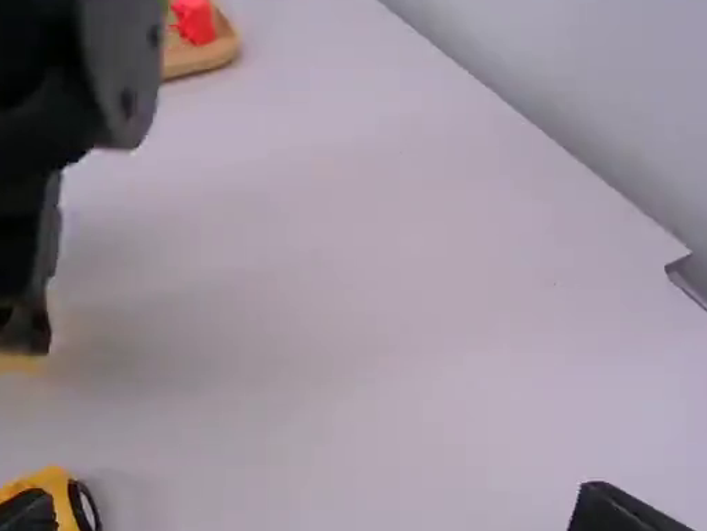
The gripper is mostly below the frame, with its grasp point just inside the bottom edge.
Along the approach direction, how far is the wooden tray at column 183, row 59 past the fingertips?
42.2 centimetres
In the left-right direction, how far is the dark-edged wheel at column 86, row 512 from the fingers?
9.3 centimetres to the left
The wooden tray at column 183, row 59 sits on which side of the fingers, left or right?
left
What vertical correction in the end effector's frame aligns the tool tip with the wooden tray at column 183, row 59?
7.1 centimetres up
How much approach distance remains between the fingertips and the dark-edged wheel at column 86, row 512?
9.0 centimetres
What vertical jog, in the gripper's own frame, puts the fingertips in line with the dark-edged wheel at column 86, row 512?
9.2 centimetres down
